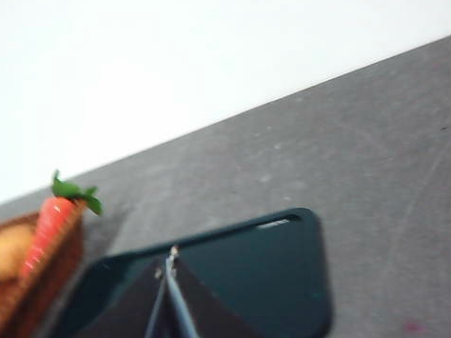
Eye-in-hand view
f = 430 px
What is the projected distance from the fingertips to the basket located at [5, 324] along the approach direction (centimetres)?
20.7cm.
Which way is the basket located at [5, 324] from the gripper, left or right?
Left.
